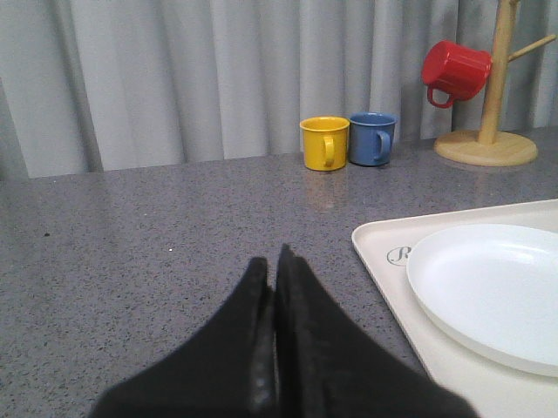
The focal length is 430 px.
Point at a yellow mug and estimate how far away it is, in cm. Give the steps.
Location: (324, 132)
Edges: (303, 143), (346, 143)
Size in pixels = 346 - 303 = 43 px
Actual size: about 6.5 cm
Distance = focal length * actual size / size in pixels = 430 * 6.5 / 43 = 65.0 cm
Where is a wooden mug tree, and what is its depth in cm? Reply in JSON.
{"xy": [491, 147], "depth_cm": 68.1}
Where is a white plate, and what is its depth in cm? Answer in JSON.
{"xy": [483, 279], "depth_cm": 39.0}
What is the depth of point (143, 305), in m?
0.386
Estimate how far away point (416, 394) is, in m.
0.060
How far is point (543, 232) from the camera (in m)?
0.414
